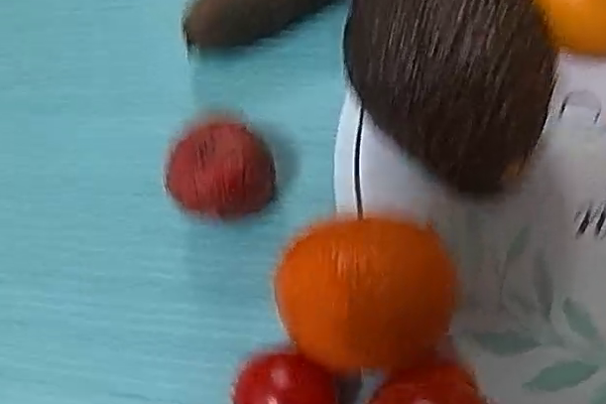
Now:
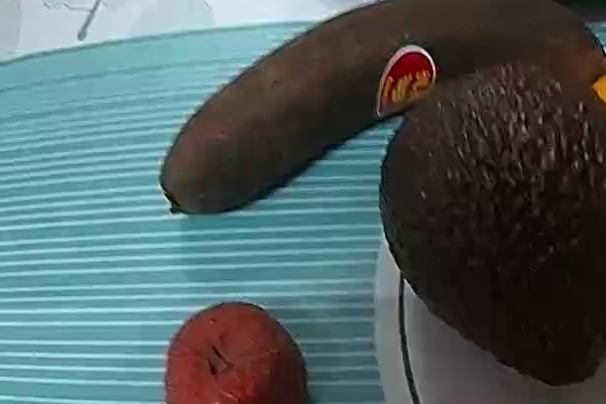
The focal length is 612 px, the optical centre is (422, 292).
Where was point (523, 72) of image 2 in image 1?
out of view
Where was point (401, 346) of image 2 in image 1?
[354, 159]
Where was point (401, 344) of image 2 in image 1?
[354, 158]
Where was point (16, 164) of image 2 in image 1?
[62, 13]
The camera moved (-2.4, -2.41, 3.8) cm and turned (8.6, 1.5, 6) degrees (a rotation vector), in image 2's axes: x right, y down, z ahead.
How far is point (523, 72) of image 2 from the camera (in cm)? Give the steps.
Same point in image 1: out of view, so can't triangulate
Estimated depth ~ 12.2 cm
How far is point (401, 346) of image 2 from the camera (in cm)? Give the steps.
Same point in image 1: (354, 159)
Lens distortion: small
With the camera's turn undone = (354, 159) rotated by (-8.6, -1.5, -6) degrees = (331, 261)
Parallax in y = 261 - 346 = -85 px
Pixels from centre = 261 - 292 = -31 px
Depth = (focal length * move down - pixels from centre * move ahead) / parallax = (612 * (-2.41) - (-31) * 3.8) / (-85) = (-1474.92 - (-117.8)) / (-85) = -1357.12 / (-85) = 16.0 cm
